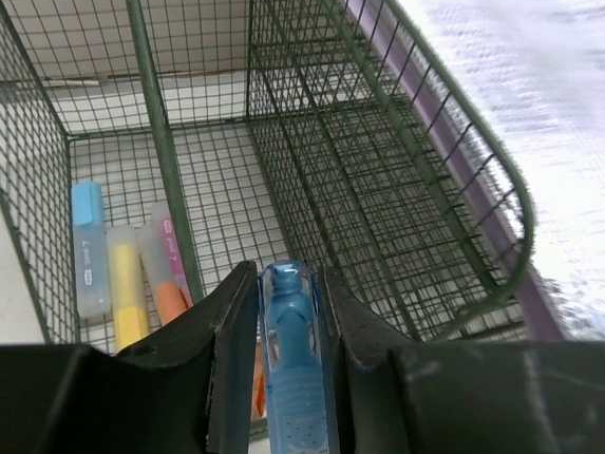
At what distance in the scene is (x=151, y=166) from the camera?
0.389 metres

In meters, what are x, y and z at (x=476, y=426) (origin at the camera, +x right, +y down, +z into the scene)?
(0.012, 0.014, 0.029)

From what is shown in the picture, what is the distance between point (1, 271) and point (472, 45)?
0.359 meters

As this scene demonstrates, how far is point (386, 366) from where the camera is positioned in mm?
37

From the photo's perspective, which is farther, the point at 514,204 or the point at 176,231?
the point at 176,231

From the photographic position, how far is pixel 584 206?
0.413 ft

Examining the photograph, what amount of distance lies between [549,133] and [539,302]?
0.069 metres

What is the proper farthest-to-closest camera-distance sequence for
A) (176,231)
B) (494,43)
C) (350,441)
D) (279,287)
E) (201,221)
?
(201,221) > (176,231) > (494,43) > (279,287) > (350,441)

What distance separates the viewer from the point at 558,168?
0.439ft

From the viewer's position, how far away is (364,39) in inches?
6.92

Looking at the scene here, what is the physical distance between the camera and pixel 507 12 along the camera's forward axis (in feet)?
0.630

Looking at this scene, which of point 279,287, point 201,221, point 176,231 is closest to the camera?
point 279,287

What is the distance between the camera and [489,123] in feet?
0.451

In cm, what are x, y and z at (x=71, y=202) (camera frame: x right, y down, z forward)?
(-19.5, -2.1, 34.7)

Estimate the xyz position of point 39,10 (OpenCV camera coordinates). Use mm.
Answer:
(-249, -205, 390)

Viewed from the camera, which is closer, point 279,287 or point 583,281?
point 583,281

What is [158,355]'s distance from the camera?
0.229ft

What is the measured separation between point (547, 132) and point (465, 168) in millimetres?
41

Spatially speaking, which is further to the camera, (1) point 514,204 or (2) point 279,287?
(2) point 279,287

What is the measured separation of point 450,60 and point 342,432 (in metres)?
0.139

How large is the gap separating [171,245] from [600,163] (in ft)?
0.928

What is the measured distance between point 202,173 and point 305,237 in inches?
4.73

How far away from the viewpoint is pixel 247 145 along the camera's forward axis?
0.420 m
